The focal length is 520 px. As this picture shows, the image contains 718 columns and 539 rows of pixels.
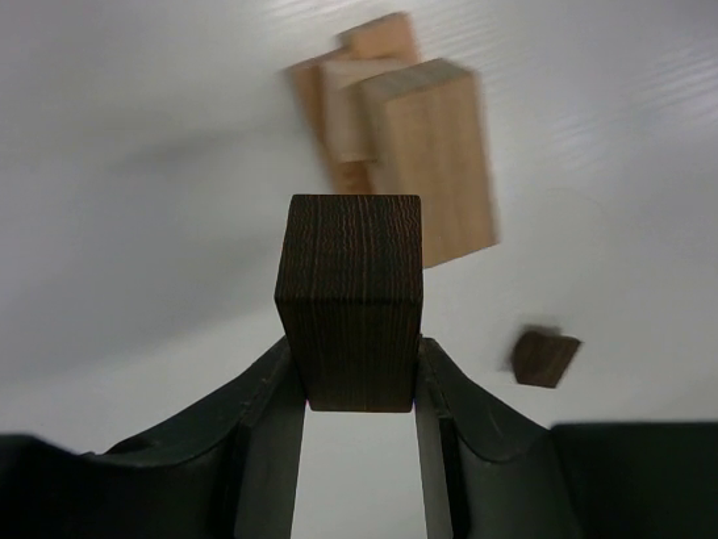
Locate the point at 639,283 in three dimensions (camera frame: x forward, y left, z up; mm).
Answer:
(302, -169, -8)

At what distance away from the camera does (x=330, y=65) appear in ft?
0.607

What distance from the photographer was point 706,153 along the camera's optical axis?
0.869 ft

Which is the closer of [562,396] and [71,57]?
[71,57]

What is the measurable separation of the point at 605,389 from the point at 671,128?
0.591ft

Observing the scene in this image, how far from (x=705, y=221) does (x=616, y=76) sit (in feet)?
0.381

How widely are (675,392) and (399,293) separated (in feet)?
1.165

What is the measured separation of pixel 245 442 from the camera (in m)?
0.081

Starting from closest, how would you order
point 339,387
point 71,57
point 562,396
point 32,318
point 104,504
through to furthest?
1. point 104,504
2. point 339,387
3. point 71,57
4. point 32,318
5. point 562,396

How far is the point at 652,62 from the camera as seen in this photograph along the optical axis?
0.234 m

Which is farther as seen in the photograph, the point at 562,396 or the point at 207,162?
the point at 562,396

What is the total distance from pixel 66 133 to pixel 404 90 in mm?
134

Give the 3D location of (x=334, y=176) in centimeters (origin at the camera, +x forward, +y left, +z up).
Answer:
(21.9, 1.0, 3.9)

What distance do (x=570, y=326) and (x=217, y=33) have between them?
246 millimetres

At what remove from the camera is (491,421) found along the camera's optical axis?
0.262 ft

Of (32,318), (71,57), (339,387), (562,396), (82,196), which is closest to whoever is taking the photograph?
(339,387)

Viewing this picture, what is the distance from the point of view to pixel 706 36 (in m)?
0.233

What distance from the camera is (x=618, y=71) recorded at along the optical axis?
0.233m

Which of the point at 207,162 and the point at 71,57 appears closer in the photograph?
the point at 71,57

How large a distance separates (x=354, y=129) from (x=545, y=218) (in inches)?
5.25

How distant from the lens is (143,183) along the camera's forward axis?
0.215 meters

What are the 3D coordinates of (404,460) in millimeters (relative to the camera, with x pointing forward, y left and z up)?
(335, -30, -126)

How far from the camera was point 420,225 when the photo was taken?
11.4 centimetres
